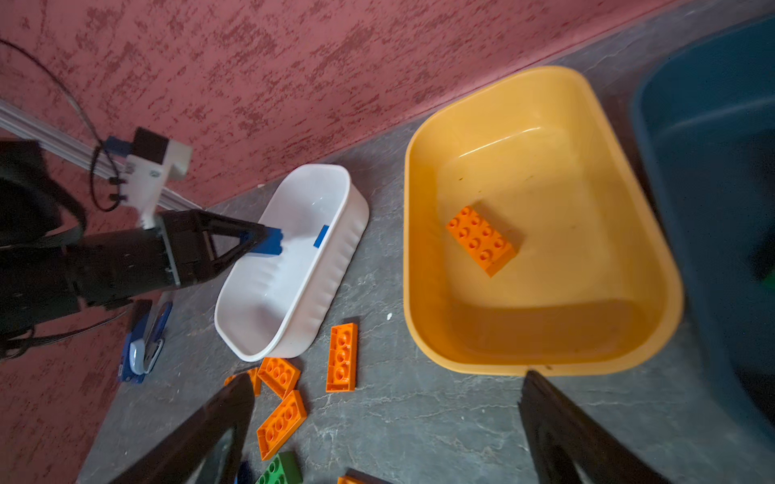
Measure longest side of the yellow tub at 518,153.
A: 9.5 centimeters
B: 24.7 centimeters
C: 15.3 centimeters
B: 24.7 centimeters
